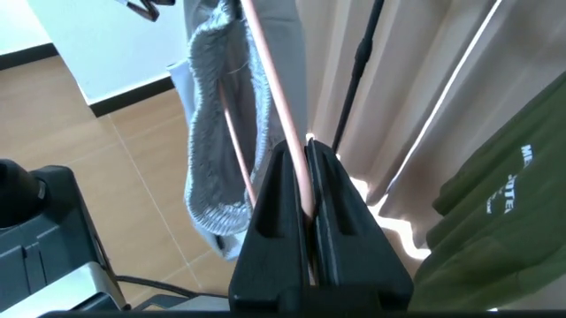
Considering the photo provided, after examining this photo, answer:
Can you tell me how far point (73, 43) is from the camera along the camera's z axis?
1.44 meters

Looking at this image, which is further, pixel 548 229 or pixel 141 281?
pixel 141 281

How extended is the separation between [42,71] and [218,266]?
1.88m

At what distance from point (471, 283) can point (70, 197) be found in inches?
25.25

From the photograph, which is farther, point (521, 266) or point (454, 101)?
point (454, 101)

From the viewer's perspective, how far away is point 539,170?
400 mm

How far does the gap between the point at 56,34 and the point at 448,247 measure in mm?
1824

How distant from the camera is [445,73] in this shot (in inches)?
29.57

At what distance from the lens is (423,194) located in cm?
100.3

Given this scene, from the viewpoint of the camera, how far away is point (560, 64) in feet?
1.82

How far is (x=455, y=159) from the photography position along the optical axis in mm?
835

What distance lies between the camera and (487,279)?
38.0cm

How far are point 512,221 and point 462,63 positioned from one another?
1.554 ft

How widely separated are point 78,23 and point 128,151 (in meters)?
0.67

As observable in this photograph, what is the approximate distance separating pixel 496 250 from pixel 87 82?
1.91 metres

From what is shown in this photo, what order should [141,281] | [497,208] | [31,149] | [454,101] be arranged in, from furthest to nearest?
[31,149]
[141,281]
[454,101]
[497,208]

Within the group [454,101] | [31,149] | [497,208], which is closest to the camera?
[497,208]

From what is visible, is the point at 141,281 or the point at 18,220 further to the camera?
the point at 141,281

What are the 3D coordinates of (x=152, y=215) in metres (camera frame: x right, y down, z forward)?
(-0.577, 0.256, 1.287)

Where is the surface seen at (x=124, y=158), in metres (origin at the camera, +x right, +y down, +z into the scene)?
(-0.811, -0.004, 1.479)

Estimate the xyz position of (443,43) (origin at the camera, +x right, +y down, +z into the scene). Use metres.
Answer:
(0.409, -0.290, 0.709)

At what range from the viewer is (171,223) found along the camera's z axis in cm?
126.4

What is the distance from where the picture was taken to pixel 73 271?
38.6 centimetres
